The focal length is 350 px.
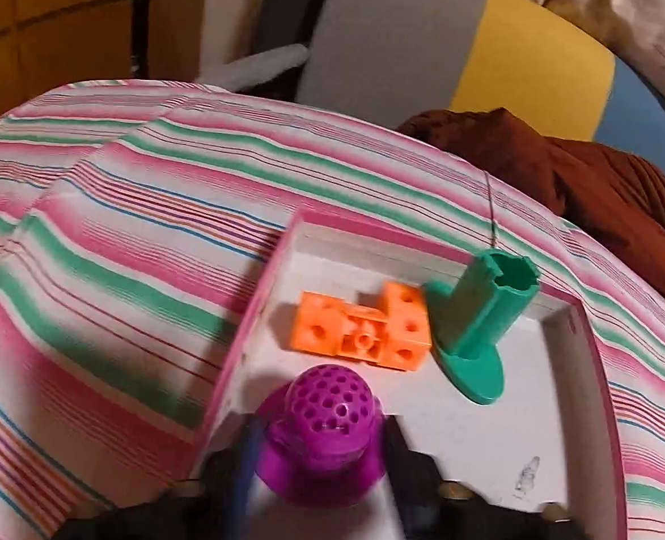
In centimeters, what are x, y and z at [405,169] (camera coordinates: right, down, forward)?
(6.7, -9.5, 31.0)

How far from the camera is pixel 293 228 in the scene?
180 millimetres

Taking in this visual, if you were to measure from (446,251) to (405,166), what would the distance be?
150 mm

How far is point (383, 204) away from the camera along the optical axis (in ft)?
0.845

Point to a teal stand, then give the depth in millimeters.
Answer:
[481, 326], 146 millimeters

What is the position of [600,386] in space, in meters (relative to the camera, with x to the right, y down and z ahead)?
(0.150, 0.056, 0.143)

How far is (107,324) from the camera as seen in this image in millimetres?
148

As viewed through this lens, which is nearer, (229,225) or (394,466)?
(394,466)

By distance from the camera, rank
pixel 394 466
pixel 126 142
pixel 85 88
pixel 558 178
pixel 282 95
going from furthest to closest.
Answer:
1. pixel 282 95
2. pixel 85 88
3. pixel 558 178
4. pixel 126 142
5. pixel 394 466

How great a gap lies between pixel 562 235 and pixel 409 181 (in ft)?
0.610

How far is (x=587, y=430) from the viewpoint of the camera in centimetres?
13.7

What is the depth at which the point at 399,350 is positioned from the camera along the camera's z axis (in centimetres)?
15.2

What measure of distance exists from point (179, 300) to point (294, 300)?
0.197ft

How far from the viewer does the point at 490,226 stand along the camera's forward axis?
0.274m

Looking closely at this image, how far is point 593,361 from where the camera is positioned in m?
0.156

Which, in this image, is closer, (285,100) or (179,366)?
(179,366)

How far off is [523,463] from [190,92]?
0.488 m

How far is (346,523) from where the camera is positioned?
0.104 metres
